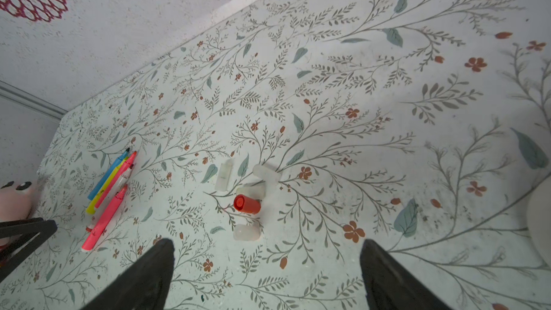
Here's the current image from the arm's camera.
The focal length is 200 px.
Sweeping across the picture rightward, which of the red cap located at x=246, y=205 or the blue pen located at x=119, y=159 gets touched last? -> the red cap
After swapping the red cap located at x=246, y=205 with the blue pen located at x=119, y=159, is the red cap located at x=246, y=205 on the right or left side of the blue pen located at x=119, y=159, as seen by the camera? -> left
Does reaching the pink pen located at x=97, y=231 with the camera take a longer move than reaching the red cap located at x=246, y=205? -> yes
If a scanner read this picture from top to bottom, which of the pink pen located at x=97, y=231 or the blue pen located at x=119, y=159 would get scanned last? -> the pink pen
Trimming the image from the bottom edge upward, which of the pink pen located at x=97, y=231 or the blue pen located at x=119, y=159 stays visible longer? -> the blue pen
